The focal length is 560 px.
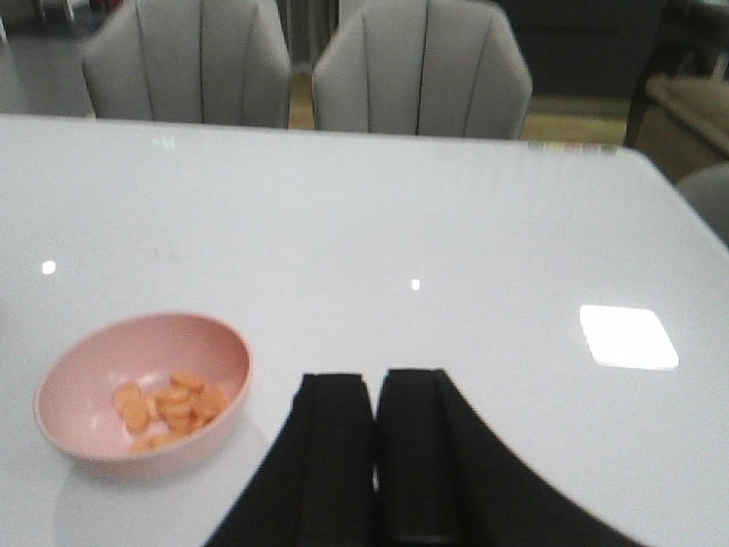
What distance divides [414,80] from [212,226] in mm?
818

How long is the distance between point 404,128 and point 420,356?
0.958 metres

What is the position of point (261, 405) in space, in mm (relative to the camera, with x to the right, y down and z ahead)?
(-76, 110, 426)

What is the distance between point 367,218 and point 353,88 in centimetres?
68.5

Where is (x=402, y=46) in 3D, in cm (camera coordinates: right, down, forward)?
(9.4, -48.8, 128.5)

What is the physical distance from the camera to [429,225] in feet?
2.180

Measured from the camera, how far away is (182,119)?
4.644ft

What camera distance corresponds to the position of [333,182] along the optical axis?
75.3 centimetres

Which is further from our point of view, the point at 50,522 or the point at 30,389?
the point at 30,389

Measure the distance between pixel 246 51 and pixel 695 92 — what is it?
1123 millimetres

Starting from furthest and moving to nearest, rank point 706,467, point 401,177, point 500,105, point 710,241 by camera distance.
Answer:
point 500,105 > point 401,177 > point 710,241 > point 706,467

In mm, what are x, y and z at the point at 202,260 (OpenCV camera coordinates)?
(-166, 0, 587)

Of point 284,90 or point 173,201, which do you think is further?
point 284,90

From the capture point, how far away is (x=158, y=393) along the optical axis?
0.411 metres

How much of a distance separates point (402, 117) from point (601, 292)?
2.853ft

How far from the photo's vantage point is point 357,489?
0.261ft

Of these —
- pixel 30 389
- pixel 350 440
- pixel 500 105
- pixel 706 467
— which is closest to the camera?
pixel 350 440

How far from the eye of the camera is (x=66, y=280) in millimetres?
550

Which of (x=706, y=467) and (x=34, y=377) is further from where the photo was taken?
(x=34, y=377)

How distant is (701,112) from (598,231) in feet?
3.157

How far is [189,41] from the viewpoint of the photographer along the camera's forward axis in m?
1.356

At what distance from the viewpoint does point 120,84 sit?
132.3 centimetres

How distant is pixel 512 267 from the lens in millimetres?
594
